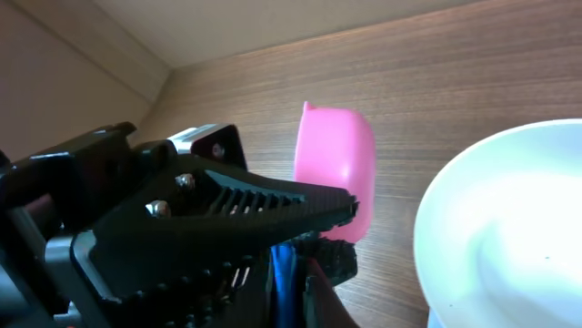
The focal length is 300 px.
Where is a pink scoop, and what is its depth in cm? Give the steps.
Pixel: (336, 144)
Edges: (295, 170), (375, 174)
Apparent size = sqrt((375 - 295)^2 + (174 - 170)^2) = 80 px
Real size ≈ 3.3 cm
Distance = focal length * real size / apparent size = 300 * 3.3 / 80 = 12.4 cm
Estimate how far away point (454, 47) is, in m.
0.370
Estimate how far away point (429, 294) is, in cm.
18.5
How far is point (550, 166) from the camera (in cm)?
20.4
